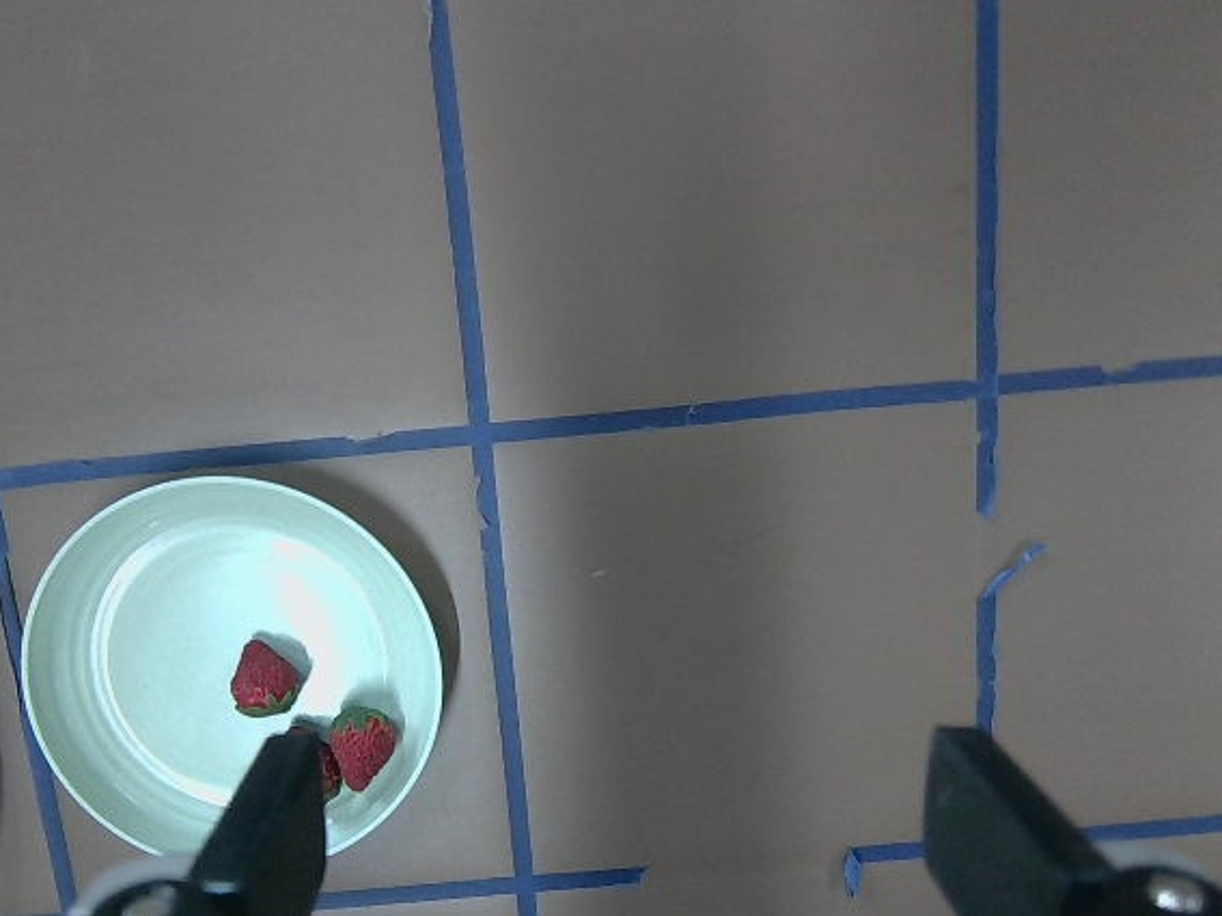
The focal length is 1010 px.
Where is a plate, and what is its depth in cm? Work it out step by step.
Position in the image: (143, 645)
Edge pixels: (22, 665), (442, 665)
Span in the image = 442 - 22 = 420 px
Real span ~ 19.8 cm
Depth = focal length * real span / span in the image = 1010 * 19.8 / 420 = 47.6 cm
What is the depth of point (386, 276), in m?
0.46
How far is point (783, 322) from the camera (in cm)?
46.6
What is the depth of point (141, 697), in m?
0.49
